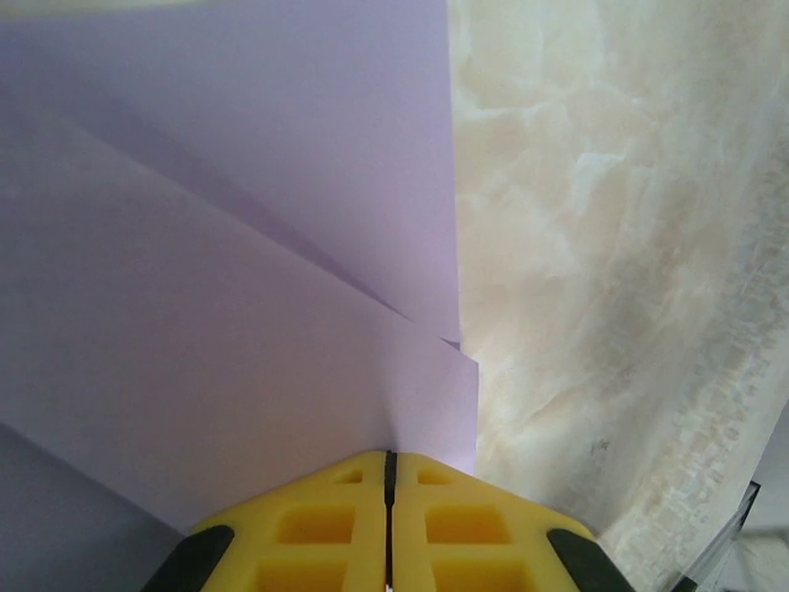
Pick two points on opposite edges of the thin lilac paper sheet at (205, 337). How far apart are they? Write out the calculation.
Actual size: about 3.8 cm
Opposite edges: (116, 491), (264, 237)
Size in pixels = sqrt((264 - 116)^2 + (491 - 237)^2) = 294 px
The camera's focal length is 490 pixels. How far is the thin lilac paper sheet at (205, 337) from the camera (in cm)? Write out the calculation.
Distance = focal length * actual size / size in pixels = 490 * 3.8 / 294 = 6.3 cm
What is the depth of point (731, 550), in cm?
57.7
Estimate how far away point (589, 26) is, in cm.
9.1
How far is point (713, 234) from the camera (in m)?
0.173
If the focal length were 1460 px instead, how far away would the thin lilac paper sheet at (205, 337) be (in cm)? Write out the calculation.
Distance = focal length * actual size / size in pixels = 1460 * 3.8 / 294 = 18.9 cm
